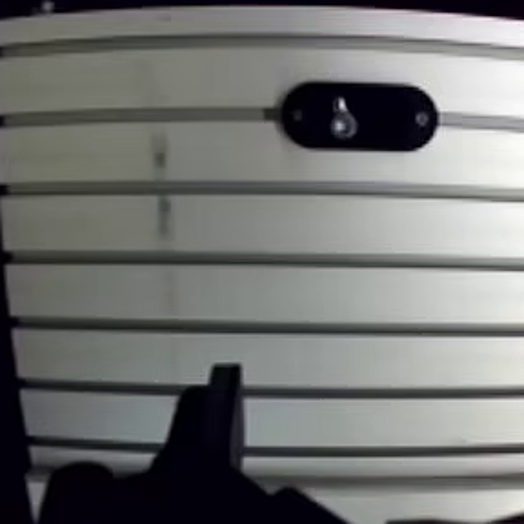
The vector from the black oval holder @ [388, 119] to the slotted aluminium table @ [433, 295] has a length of 131mm.
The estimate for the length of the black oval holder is 108mm.
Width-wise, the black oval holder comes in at 46mm.
